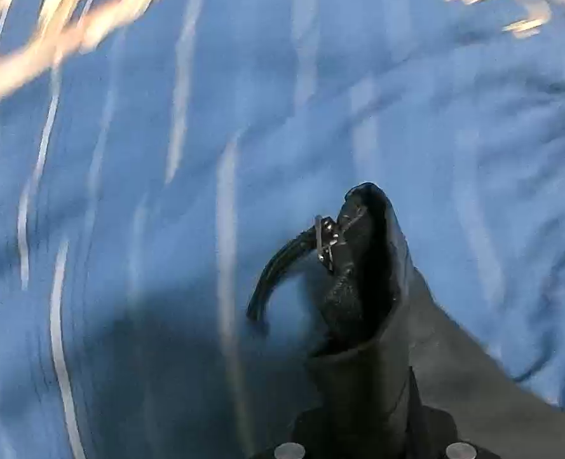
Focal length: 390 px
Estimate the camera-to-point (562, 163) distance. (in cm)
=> 22.6
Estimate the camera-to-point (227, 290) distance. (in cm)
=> 15.4
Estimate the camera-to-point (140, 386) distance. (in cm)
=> 13.8
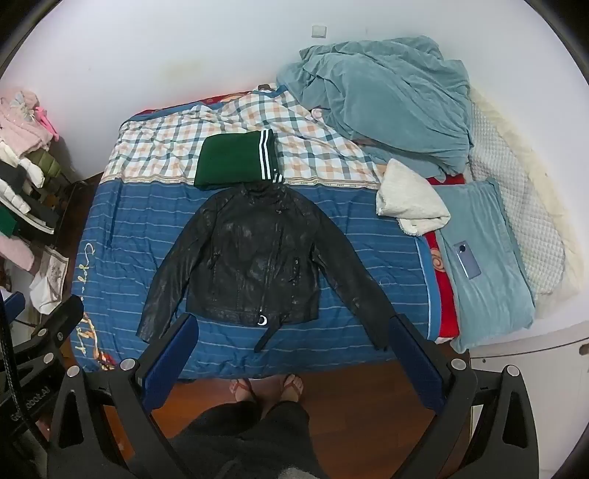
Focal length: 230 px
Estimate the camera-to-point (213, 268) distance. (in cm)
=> 65.2
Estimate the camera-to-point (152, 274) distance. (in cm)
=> 63.5
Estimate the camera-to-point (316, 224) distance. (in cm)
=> 70.3
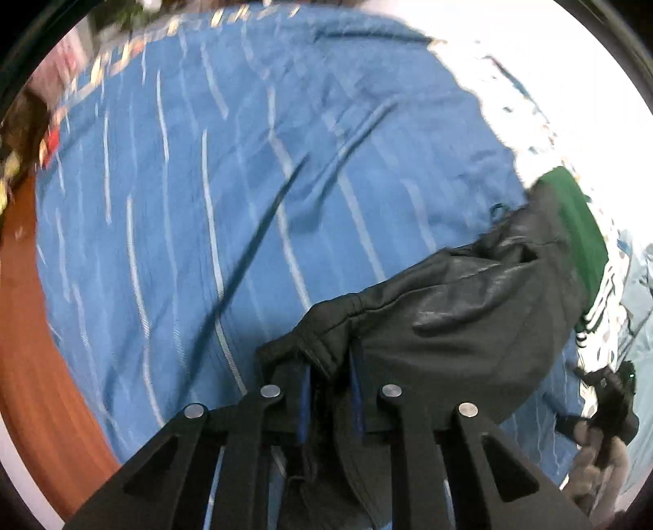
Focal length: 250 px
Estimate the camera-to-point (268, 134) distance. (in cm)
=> 17.1
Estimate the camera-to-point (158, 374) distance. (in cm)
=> 11.3
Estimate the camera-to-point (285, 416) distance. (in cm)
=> 6.3
